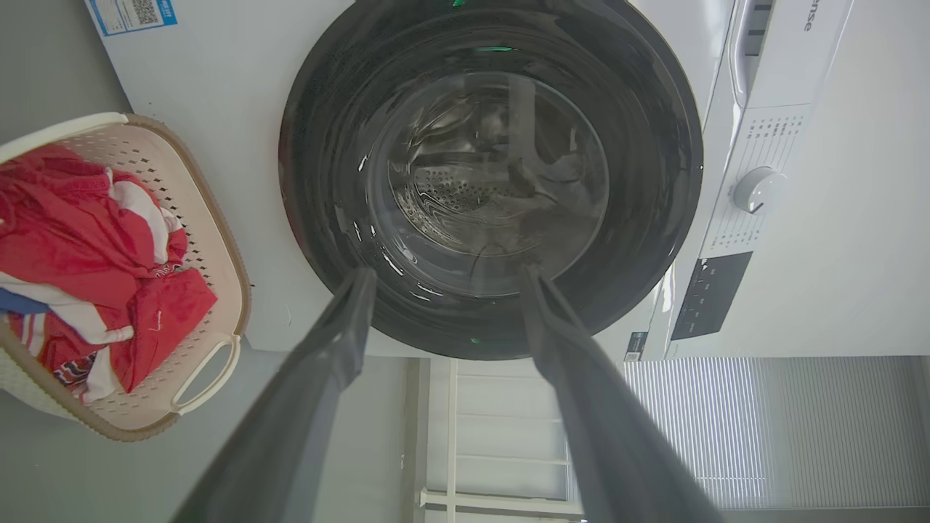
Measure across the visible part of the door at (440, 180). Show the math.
Real size ~ 48.0 cm
Opposite edges: (280, 180), (700, 180)
Size in the image = 700 - 280 = 420 px
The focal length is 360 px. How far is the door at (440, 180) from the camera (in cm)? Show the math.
Depth = focal length * real size / size in the image = 360 * 48.0 / 420 = 41.1 cm
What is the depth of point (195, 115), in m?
0.440
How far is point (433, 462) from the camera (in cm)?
199.6
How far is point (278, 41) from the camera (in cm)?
38.6
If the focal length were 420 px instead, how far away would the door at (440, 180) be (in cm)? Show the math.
Depth = focal length * real size / size in the image = 420 * 48.0 / 420 = 48.0 cm
